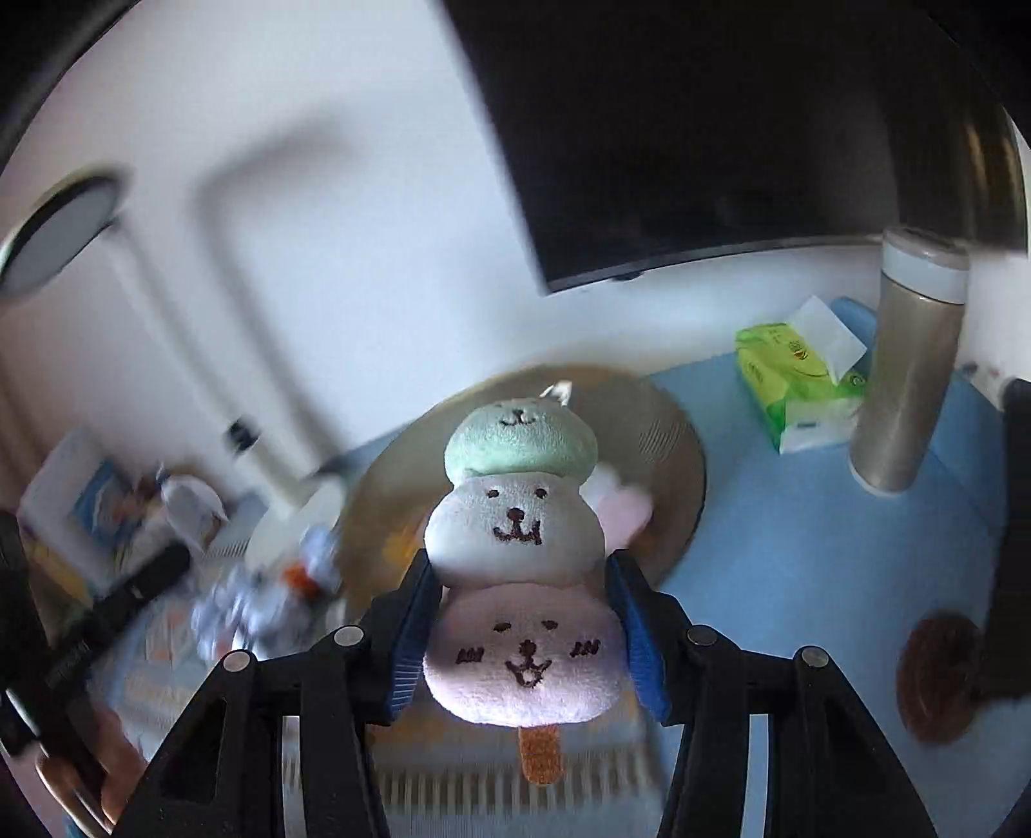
Q: Name the side of the plush toy @ (x=502, y=528) where the green tissue pack @ (x=807, y=411) is, right or left.
A: right
Q: If the gripper were directly over the plush toy @ (x=502, y=528) but should be over the green tissue pack @ (x=807, y=411), which way should it shift to correct the error, left or right?
A: right
Q: If a portrait-mode effect kept the foreground crisp and blurred the background, which of the plush toy @ (x=502, y=528) or the green tissue pack @ (x=807, y=411) would end up sharper?
A: the plush toy
Q: Would the green tissue pack @ (x=807, y=411) need a longer hook than the plush toy @ (x=502, y=528) to pull it in to the camera?
A: yes
